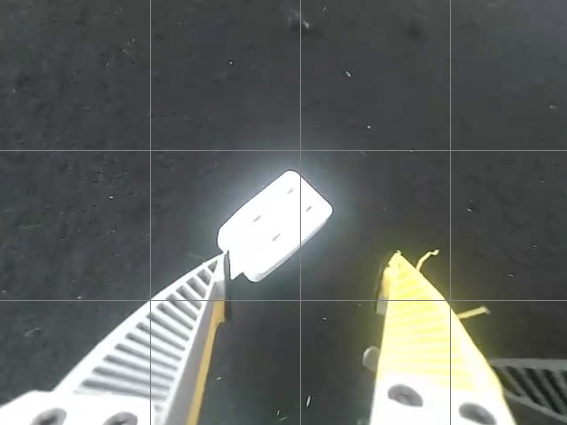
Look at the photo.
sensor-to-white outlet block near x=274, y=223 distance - 0.182m
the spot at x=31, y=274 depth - 0.174m
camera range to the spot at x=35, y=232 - 0.182m
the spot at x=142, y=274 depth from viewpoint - 0.183m
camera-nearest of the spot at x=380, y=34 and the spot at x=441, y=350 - the spot at x=441, y=350
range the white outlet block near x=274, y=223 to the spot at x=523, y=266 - 0.141m
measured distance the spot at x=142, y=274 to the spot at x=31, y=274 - 0.045m
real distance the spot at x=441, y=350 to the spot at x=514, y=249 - 0.174m
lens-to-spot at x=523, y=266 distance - 0.224m
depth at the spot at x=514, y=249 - 0.228m
